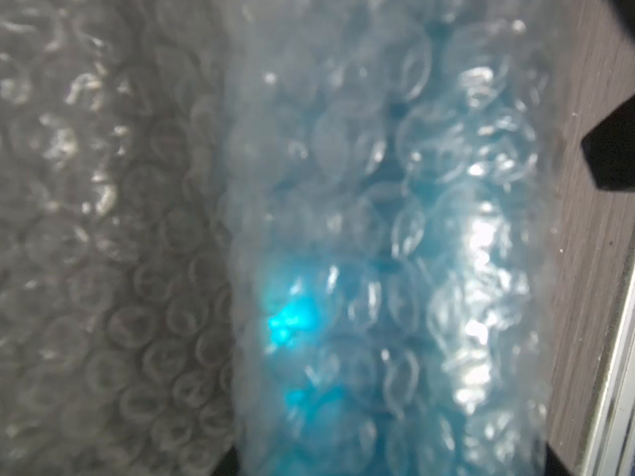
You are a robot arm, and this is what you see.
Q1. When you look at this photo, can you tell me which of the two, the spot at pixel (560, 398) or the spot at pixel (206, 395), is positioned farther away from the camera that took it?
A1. The spot at pixel (560, 398) is deeper.

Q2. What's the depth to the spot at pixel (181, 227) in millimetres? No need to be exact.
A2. Roughly 84 millimetres from the viewpoint.

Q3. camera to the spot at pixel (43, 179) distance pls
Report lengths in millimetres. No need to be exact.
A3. Around 74 millimetres.

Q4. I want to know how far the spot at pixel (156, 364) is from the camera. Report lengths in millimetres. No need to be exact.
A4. I'd say 90 millimetres.

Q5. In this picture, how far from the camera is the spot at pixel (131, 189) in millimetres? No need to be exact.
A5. Roughly 79 millimetres from the viewpoint.

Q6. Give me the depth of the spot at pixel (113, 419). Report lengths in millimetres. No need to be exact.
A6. It's about 89 millimetres away.

